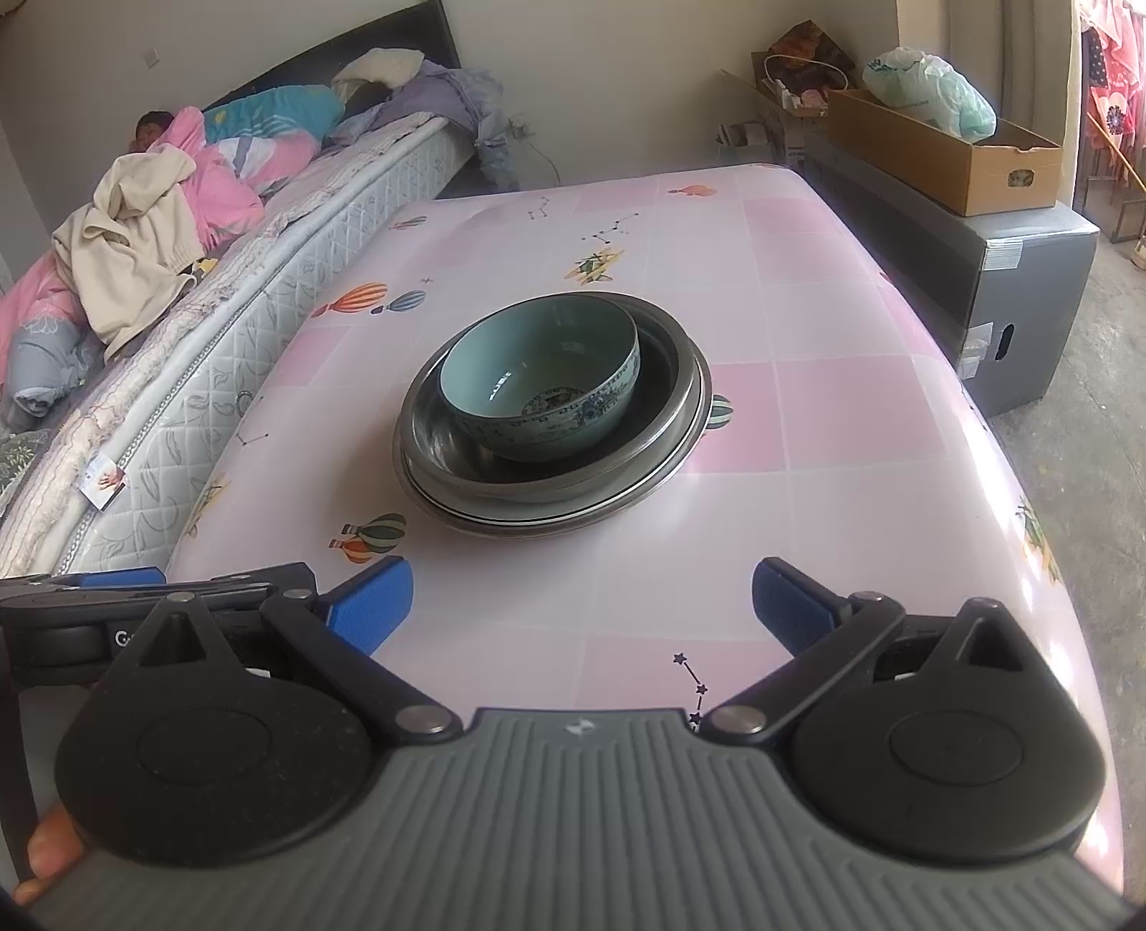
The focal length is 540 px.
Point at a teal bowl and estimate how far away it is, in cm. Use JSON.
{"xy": [540, 374], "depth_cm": 34.0}
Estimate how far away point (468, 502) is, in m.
0.26
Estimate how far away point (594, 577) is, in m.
0.27
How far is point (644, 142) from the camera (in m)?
1.76
